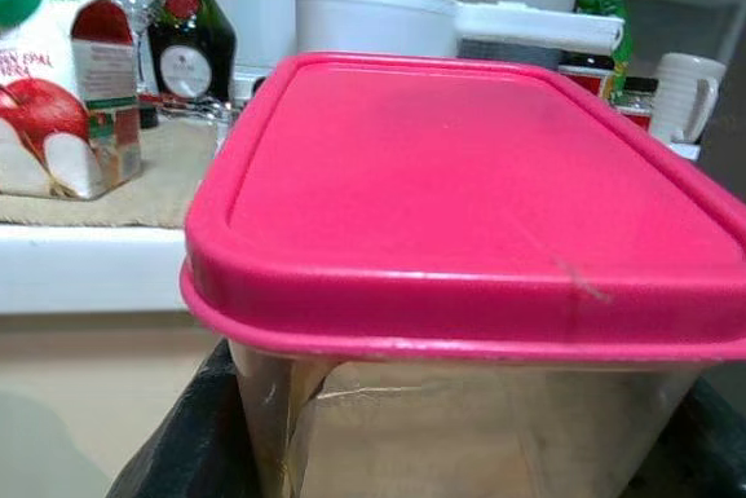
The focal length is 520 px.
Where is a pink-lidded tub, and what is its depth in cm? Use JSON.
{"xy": [471, 285], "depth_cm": 5.1}
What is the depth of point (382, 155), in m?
0.073
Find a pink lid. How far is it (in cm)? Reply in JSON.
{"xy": [393, 207], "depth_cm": 6.2}
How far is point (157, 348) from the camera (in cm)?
25.8
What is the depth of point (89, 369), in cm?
25.5
